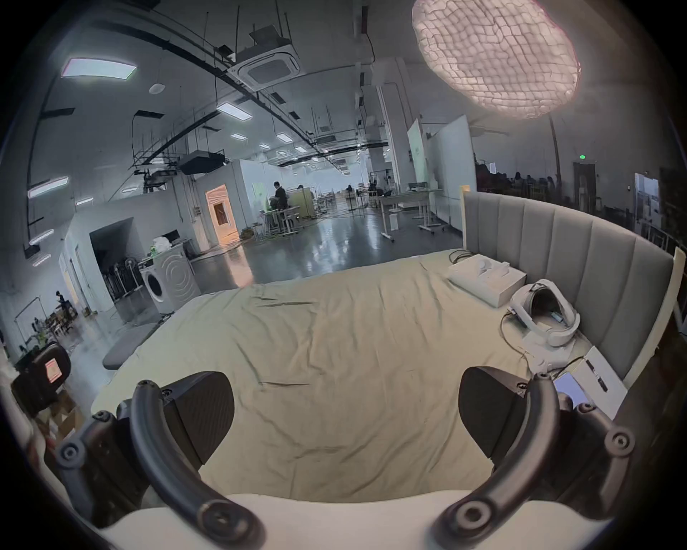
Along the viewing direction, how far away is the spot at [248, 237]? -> Approximately 6.51 m
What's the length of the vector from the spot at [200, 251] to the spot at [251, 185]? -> Approximately 3.03 m
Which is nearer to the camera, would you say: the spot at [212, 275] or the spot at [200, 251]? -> The spot at [212, 275]
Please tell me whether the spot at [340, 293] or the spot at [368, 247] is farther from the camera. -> The spot at [368, 247]
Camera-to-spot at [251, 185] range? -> Approximately 6.30 m
